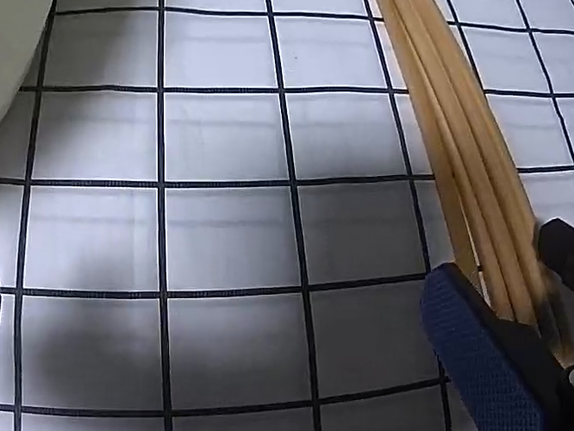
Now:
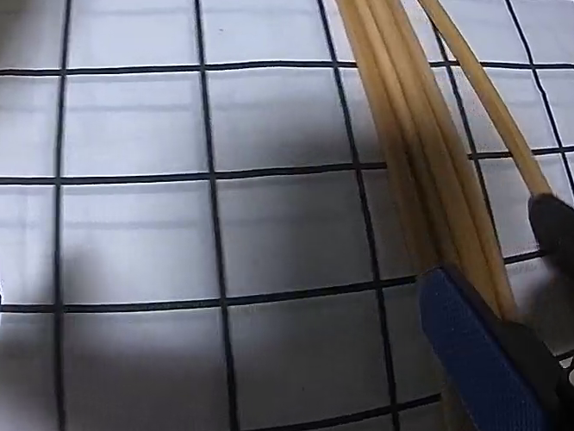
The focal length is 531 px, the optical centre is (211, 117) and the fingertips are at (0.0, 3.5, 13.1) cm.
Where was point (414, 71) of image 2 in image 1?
[457, 97]
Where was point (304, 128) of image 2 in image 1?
[367, 144]
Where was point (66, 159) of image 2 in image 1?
[167, 166]
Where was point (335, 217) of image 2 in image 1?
[394, 220]
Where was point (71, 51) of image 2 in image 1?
[165, 71]
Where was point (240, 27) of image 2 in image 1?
[310, 55]
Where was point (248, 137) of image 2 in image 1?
[321, 151]
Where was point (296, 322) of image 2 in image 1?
[362, 306]
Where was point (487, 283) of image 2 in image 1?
[518, 277]
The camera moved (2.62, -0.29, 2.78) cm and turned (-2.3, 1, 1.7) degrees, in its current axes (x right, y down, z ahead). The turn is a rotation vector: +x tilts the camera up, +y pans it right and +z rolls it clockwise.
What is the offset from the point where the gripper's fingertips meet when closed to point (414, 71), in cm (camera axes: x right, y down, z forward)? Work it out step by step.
Match in image 1: (457, 97)
Lens distortion: too large to triangulate
Depth ≈ 18.3 cm
Right of the camera ≈ 7.4 cm
Down from the camera ≈ -1.7 cm
Offset = (right, down, depth) - fingertips = (7.4, -1.7, 18.3) - (0.0, 3.5, 13.1) = (7.4, -5.2, 5.2) cm
Between the fingers? no
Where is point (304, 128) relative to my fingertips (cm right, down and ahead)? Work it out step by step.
Match in image 1: (367, 144)
Lens distortion: too large to triangulate
Depth ≈ 17.2 cm
Right of the camera = (x - centre x) × depth / focal length = (304 - 211) × 17.2 / 531 = 3.0 cm
Down from the camera = (y - centre y) × depth / focal length = (128 - 117) × 17.2 / 531 = 0.4 cm
Offset = (right, down, depth) - fingertips = (3.0, 0.4, 17.2) - (0.0, 3.5, 13.1) = (3.0, -3.1, 4.1) cm
Between the fingers? no
